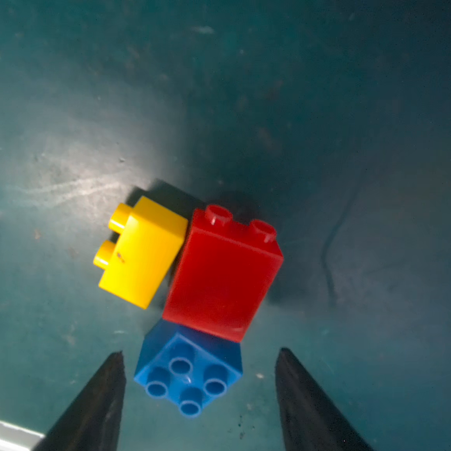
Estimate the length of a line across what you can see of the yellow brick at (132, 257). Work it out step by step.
Real size: about 3.5 cm
Edge pixels: (114, 294), (160, 205)
Size in pixels = sqrt((160 - 114)^2 + (294 - 205)^2) = 100 px
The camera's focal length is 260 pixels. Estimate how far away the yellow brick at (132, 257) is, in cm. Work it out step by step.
Depth = focal length * real size / size in pixels = 260 * 3.5 / 100 = 9.1 cm
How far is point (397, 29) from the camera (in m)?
0.075
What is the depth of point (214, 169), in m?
0.093
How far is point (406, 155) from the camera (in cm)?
8.8
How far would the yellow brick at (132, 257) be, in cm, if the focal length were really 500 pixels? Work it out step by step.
Depth = focal length * real size / size in pixels = 500 * 3.5 / 100 = 17.5 cm
